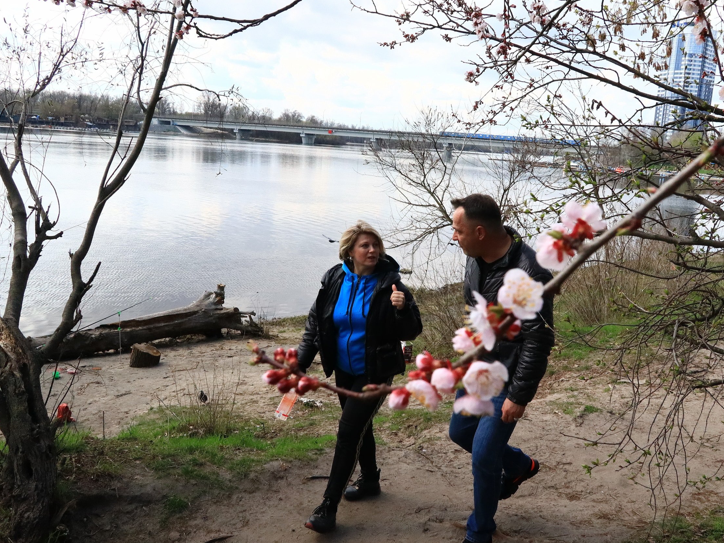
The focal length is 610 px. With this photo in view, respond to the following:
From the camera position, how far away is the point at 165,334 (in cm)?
1030

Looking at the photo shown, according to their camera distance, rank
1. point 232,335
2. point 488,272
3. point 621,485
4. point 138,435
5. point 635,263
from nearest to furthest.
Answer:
point 488,272, point 621,485, point 138,435, point 635,263, point 232,335

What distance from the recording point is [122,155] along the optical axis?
4.10 m

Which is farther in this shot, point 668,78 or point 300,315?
point 300,315

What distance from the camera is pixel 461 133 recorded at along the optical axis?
8.49m

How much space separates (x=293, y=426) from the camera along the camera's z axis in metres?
6.13

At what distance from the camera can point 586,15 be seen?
149 inches

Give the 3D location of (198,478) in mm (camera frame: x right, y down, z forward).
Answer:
(-1110, 1413, 4266)

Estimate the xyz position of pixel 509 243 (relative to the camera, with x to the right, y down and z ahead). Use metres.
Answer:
(0.79, -0.15, 3.17)

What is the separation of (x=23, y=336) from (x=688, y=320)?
12.1 feet

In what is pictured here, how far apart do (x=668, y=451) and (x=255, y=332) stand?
346 inches

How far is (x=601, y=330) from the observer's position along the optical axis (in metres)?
8.27

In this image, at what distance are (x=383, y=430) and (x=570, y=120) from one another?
3.36 meters

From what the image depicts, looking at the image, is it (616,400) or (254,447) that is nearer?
(254,447)

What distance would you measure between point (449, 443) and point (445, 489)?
103 cm

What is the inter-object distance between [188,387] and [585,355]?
5049 mm

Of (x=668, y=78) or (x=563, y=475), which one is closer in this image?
(x=668, y=78)

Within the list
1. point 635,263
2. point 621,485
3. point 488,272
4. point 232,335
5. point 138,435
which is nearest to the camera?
point 488,272

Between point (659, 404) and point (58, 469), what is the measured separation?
5186 mm

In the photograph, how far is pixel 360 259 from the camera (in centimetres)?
370

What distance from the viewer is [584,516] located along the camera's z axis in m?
3.81

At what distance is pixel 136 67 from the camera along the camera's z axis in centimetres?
405

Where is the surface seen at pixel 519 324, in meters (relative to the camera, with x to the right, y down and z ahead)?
(0.30, 0.10, 1.12)
